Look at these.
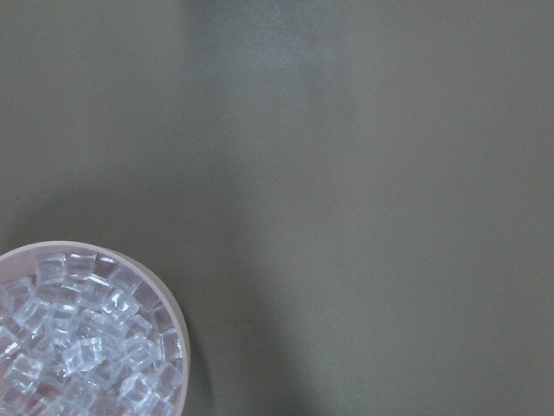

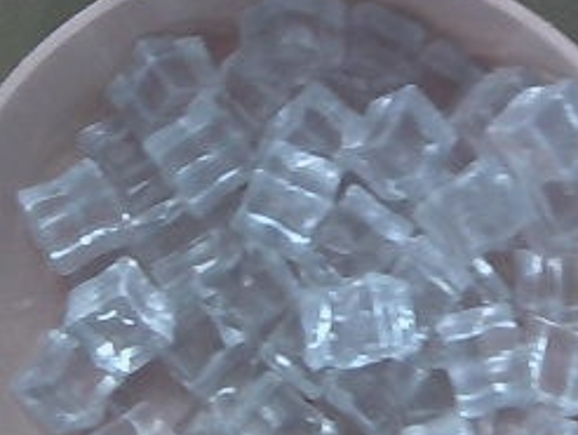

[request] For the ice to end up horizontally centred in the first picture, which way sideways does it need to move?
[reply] Right.
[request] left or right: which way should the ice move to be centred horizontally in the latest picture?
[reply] Right.
